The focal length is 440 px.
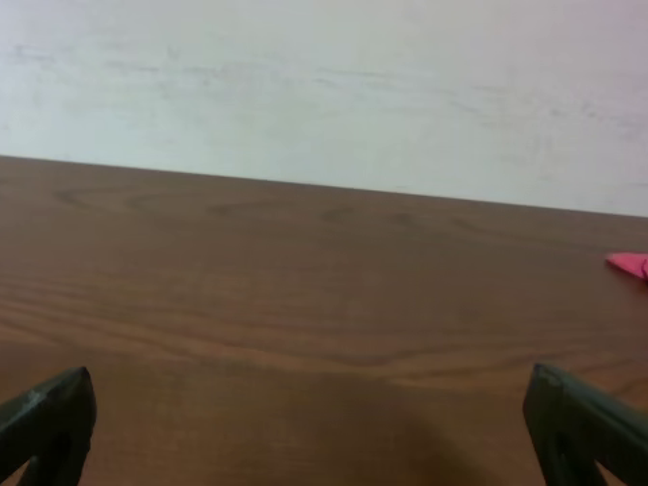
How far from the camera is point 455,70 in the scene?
0.54 m

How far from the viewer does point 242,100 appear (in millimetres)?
568

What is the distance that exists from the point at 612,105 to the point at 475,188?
186 mm

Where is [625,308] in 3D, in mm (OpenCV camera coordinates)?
(290, 63, 430)

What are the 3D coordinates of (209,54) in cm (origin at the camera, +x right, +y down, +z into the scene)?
(-14.4, -23.6, 54.2)

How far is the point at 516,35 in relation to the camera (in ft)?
1.71

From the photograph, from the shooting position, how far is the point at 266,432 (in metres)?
0.28

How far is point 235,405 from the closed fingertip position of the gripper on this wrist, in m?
0.22

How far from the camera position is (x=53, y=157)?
2.028 feet

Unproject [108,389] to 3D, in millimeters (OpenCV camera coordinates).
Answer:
(-146, 99, 290)

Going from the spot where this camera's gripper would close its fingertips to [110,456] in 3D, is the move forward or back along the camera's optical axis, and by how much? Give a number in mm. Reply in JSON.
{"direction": "forward", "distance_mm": 156}

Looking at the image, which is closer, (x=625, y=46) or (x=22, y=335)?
(x=22, y=335)

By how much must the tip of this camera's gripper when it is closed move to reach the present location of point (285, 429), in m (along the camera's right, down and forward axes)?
(-0.021, 0.085, 0.184)

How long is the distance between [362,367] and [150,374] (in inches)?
6.06

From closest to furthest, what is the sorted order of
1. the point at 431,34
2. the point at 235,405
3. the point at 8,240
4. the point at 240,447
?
the point at 240,447 < the point at 235,405 < the point at 8,240 < the point at 431,34

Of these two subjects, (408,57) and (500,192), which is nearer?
(408,57)

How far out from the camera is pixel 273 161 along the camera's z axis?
1.988 feet

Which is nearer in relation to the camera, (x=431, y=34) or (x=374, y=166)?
(x=431, y=34)

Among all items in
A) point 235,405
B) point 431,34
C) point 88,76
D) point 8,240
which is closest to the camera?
point 235,405

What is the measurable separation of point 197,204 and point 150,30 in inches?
8.83

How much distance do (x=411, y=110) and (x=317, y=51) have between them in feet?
0.45

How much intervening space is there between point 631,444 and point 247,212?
1.600 feet

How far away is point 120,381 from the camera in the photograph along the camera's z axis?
297 millimetres

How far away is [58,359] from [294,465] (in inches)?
7.35

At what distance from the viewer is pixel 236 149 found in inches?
23.60

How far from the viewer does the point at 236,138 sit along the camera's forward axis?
1.942ft

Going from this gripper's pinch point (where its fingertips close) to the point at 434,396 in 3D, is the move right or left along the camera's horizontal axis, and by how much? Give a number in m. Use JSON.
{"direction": "right", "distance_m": 0.082}
